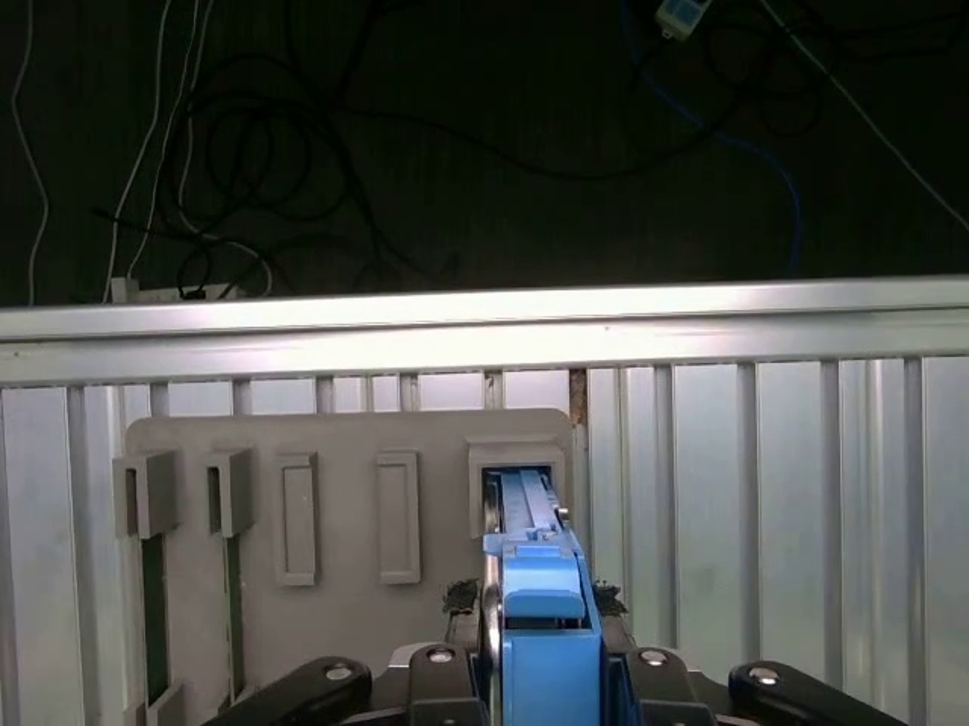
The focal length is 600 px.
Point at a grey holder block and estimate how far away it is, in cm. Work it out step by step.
Pixel: (146, 502)
Edge pixels: (143, 455), (146, 539)
Size in pixels = √((146 - 143)² + (539 - 455)²) = 84 px
Actual size ≈ 3.6 cm
Depth = focal length × actual size / size in pixels = 600 × 3.6 / 84 = 25.7 cm
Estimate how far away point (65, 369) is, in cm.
28.2
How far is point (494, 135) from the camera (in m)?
1.10
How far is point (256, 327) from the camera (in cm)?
28.1
